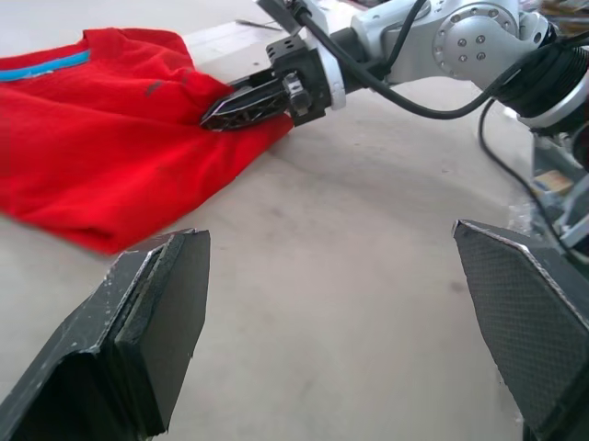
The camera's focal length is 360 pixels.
Tell me by how much the spot at <33, 106> is farther from the camera than the spot at <220, 417>. Use inches. Roughly is fine. Answer in a sentence. -> Taking the spot at <220, 417> as the reference, the spot at <33, 106> is farther away by 4 inches.
Tell me by how much the spot at <281, 305> is farther from the camera than the spot at <195, 333>. Use inches. Roughly is fine. Answer in a sentence. -> Taking the spot at <195, 333> as the reference, the spot at <281, 305> is farther away by 4 inches.
Tell me by how much the spot at <161, 118> is farther from the camera than the spot at <160, 407>. Use inches. Roughly is fine. Answer in a sentence. -> Taking the spot at <160, 407> as the reference, the spot at <161, 118> is farther away by 8 inches.
